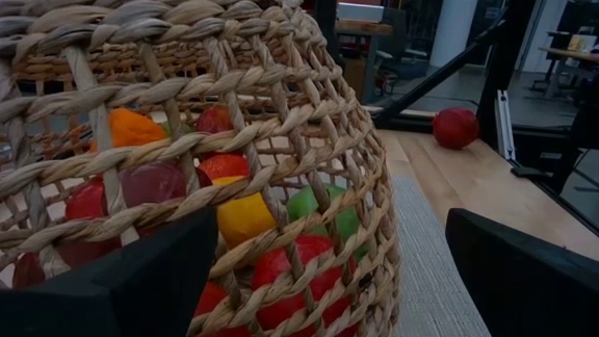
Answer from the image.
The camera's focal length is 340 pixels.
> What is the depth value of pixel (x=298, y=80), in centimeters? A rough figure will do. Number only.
17
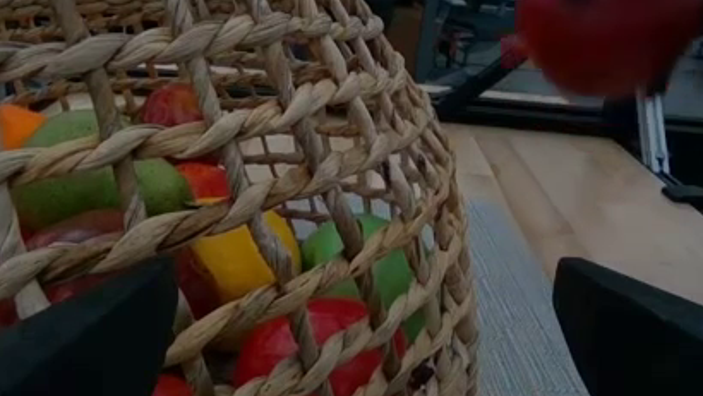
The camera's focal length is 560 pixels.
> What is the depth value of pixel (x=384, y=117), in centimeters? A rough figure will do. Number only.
19
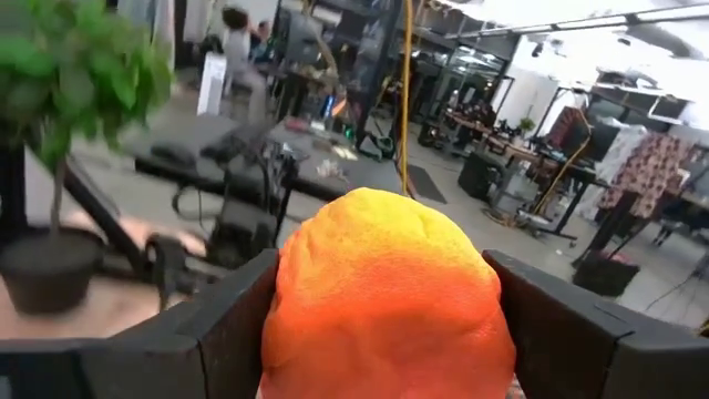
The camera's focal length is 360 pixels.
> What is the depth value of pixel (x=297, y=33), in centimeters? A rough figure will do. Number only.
343
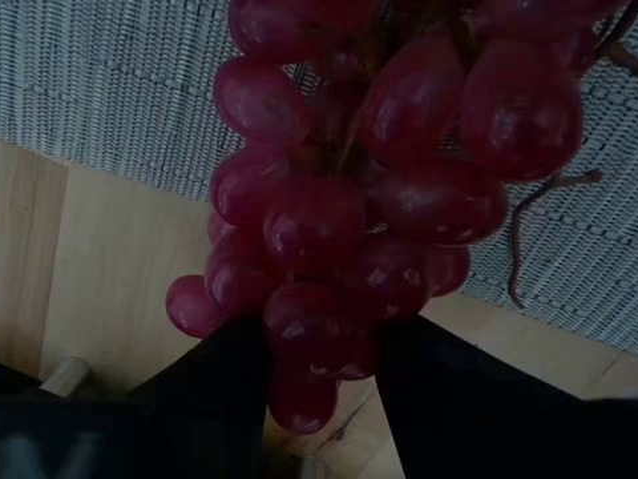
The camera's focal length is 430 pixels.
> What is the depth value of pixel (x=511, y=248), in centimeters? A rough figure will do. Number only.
13
